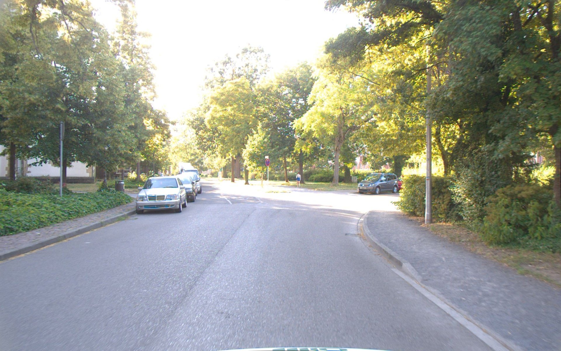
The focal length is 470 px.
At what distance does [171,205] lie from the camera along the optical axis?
60.9ft

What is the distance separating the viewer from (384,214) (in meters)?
17.6

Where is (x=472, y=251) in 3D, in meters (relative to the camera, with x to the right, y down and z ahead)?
(3.52, 1.41, 8.89)

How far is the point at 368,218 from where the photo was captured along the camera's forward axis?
16.2 metres

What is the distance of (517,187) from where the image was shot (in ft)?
32.3

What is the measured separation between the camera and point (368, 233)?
40.9 feet

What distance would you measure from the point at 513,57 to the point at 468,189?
12.7 feet

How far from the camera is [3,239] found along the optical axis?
34.7ft

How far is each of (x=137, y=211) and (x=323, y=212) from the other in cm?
756

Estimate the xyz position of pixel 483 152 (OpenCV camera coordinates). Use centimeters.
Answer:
(489, -47, 1160)

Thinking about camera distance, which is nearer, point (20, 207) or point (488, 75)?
point (488, 75)

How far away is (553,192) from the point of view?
9.11m

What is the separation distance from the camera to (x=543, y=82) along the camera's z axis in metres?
8.32

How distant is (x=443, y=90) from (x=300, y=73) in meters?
48.8

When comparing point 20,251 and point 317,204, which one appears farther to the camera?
point 317,204

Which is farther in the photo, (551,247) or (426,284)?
(551,247)

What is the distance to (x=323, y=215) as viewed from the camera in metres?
18.3

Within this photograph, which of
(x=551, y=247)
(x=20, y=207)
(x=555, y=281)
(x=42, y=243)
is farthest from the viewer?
(x=20, y=207)

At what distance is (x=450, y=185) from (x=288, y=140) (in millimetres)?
44975

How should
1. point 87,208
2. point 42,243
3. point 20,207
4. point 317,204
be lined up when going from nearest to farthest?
point 42,243
point 20,207
point 87,208
point 317,204

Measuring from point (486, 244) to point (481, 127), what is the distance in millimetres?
3121

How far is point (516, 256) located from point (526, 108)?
2.54 m

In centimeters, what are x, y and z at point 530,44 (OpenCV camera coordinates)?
(442, -220, 848)
